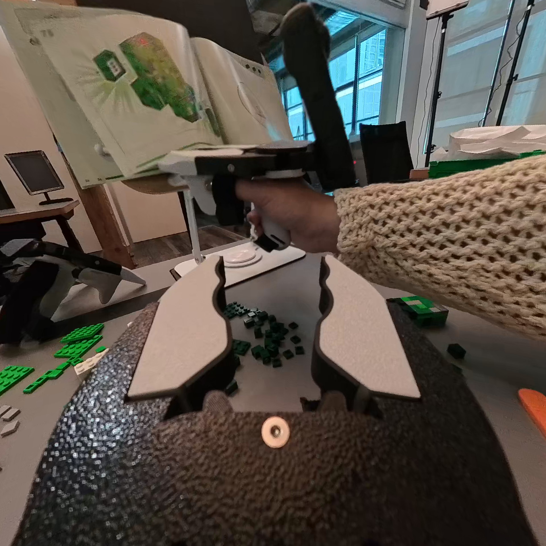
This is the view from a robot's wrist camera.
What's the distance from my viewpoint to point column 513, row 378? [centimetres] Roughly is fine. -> It's 18 centimetres away.
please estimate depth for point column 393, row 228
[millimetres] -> Looks like 176 millimetres.
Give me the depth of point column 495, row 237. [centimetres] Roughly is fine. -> I'd say 15 centimetres.
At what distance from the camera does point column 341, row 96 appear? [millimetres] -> Somewhere near 4513 millimetres.
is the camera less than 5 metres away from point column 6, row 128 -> Yes
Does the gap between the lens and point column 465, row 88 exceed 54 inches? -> Yes
